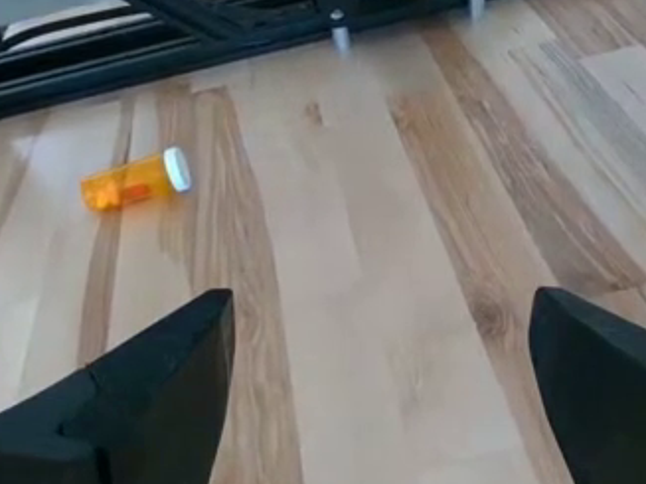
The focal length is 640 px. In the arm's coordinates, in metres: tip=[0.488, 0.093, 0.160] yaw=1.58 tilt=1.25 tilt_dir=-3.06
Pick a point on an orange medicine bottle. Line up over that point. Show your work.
Orange medicine bottle: at (153, 176)
Where the gripper would land: below the picture
Error right in the picture ≈ -0.147 m
Error up in the picture ≈ 0.244 m
Picture right, in the arm's axes = (cos(yaw), sin(yaw)) = (cos(1.58), sin(1.58)) = (-0.009, 1.000)
Picture up, in the arm's axes = (-sin(yaw), cos(yaw)) = (-1.000, -0.009)
Move = error right × picture right + error up × picture up = -0.147 × (-0.009, 1.000) + 0.244 × (-1.000, -0.009) = (-0.243, -0.149) m
New position = tip + move = (0.488, 0.093) + (-0.243, -0.149) = (0.245, -0.056) m
Length of the move = √((-0.243)² + (-0.149)²) = 0.285 m
Lined up before the move (within 0.02 m)? 0.285 ≥ 0.02, so no
